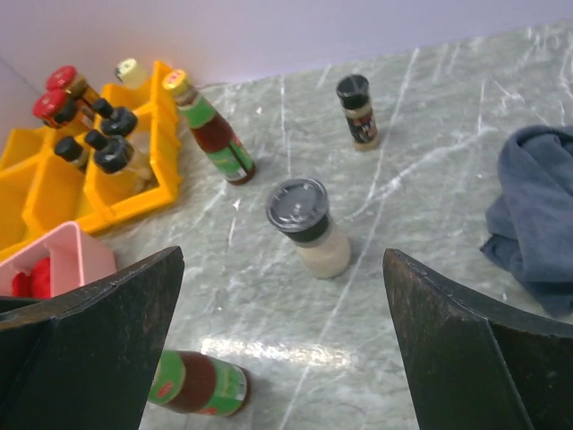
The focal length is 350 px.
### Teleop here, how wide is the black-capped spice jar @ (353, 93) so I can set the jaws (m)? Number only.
0.035

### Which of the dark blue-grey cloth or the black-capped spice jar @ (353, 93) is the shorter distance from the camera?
dark blue-grey cloth

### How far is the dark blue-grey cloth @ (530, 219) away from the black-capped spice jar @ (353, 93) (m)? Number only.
0.236

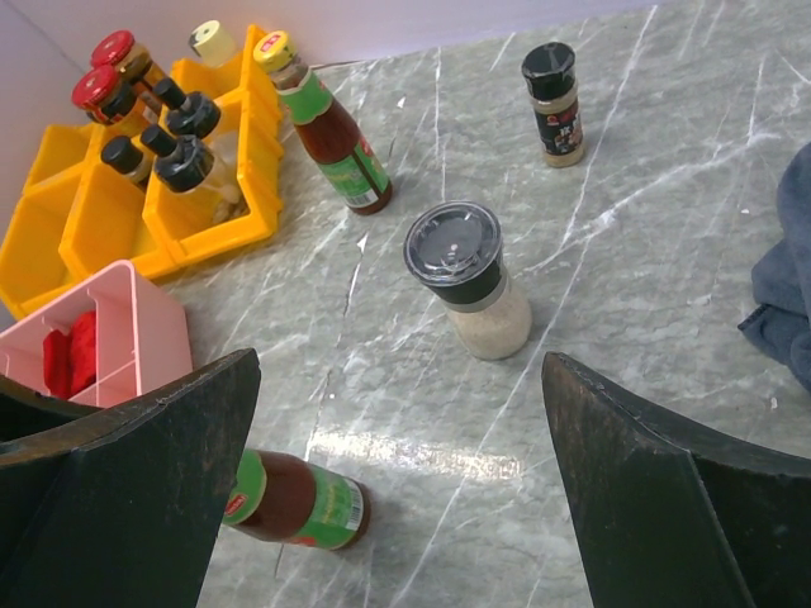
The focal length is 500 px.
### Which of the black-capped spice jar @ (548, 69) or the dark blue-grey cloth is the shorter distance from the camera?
dark blue-grey cloth

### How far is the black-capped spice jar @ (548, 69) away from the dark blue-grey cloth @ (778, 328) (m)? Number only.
0.248

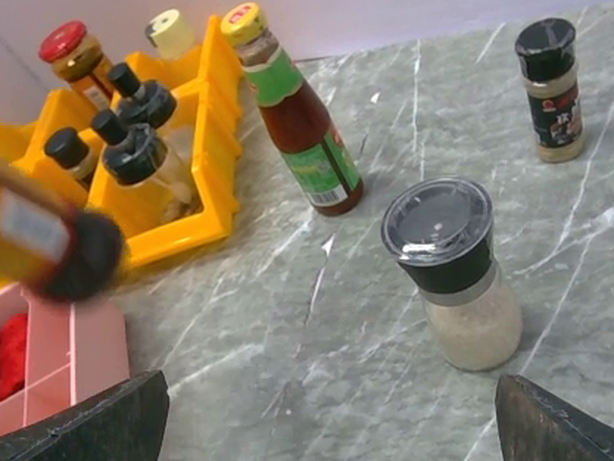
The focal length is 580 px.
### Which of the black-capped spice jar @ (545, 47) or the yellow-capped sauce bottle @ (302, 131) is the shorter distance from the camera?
black-capped spice jar

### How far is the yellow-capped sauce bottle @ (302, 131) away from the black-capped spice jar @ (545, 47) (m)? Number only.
0.189

